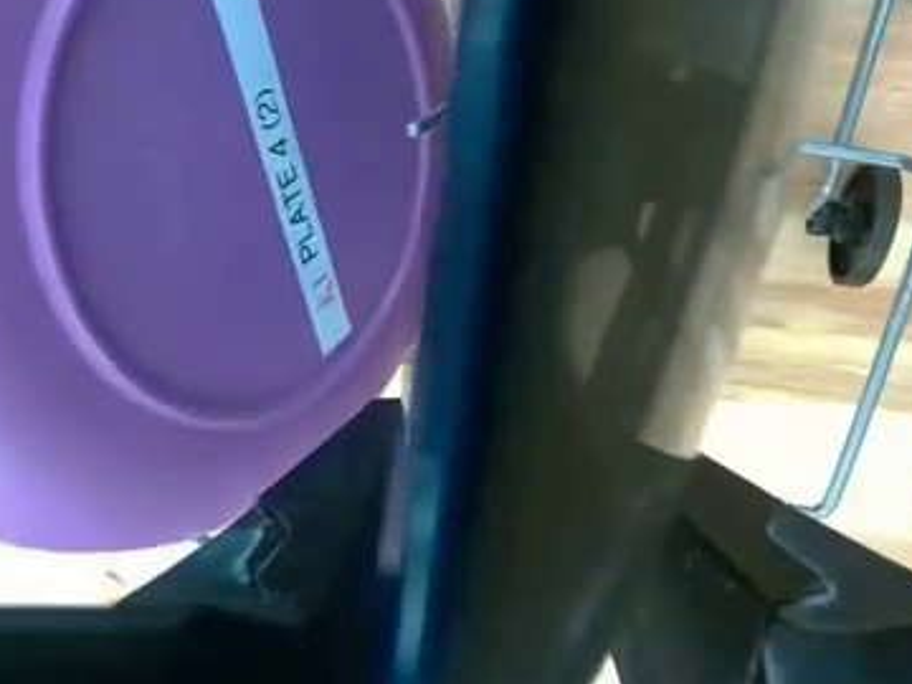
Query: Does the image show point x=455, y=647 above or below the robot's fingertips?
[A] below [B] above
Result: [A]
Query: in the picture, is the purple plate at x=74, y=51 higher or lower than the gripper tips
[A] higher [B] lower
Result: [A]
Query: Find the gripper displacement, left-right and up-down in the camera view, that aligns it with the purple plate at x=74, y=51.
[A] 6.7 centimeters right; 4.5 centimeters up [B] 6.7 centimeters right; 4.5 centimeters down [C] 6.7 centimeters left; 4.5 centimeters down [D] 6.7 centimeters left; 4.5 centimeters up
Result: [D]
